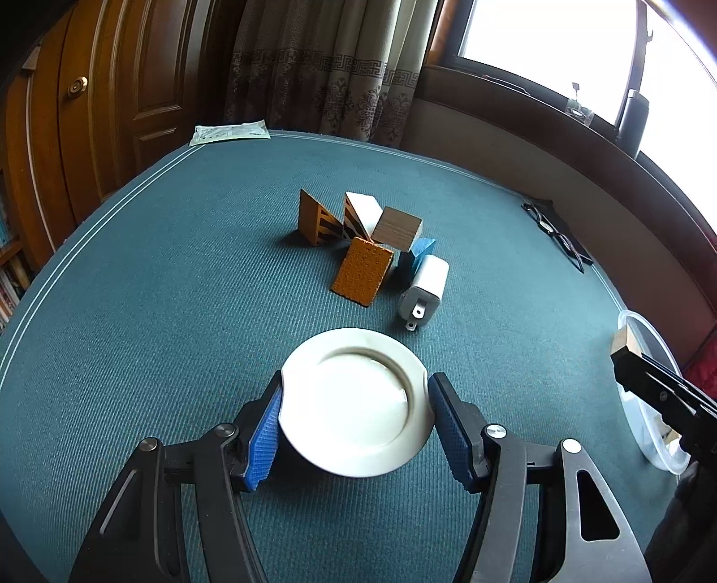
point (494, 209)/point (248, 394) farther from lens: point (494, 209)
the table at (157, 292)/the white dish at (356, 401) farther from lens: table
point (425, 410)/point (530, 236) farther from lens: point (530, 236)
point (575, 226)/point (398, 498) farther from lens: point (575, 226)
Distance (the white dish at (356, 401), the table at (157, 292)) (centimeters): 15.6
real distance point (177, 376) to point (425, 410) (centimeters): 12.8
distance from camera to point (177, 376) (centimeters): 12.4
